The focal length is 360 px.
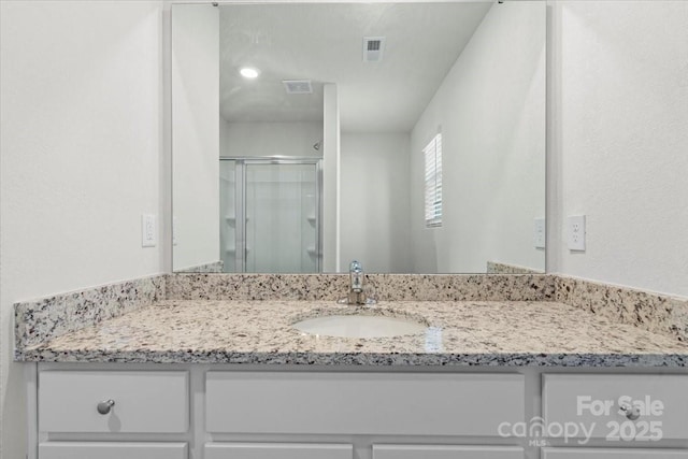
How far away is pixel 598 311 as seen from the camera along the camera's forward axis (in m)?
1.07

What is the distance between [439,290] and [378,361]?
0.65m

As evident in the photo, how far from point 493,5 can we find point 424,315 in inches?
46.3

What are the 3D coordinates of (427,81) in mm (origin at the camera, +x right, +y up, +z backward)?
(325, 579, -1402)

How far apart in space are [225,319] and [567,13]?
153 centimetres

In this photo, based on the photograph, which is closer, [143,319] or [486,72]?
[143,319]

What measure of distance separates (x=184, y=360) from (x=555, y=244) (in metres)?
1.26

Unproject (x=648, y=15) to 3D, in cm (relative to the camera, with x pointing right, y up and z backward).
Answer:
(77, 54, -91)

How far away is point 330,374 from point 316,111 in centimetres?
101

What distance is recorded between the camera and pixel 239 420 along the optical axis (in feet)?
2.55

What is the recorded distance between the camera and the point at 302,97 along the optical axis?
140 cm

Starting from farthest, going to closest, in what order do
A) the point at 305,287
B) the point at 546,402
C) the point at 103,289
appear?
the point at 305,287, the point at 103,289, the point at 546,402

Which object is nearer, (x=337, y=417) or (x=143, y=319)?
(x=337, y=417)

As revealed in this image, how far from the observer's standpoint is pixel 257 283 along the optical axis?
1.36 meters

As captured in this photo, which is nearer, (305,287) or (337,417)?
(337,417)

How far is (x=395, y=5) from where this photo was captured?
4.44 feet

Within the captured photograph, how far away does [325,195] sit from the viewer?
1.42 m

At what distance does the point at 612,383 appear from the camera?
753 millimetres

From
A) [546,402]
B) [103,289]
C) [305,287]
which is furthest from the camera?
[305,287]

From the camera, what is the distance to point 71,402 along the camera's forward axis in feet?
2.54

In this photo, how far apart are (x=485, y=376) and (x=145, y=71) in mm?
1397

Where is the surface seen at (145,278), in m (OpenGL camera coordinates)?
(-0.67, -0.17, -1.22)

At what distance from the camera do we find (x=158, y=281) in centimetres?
131
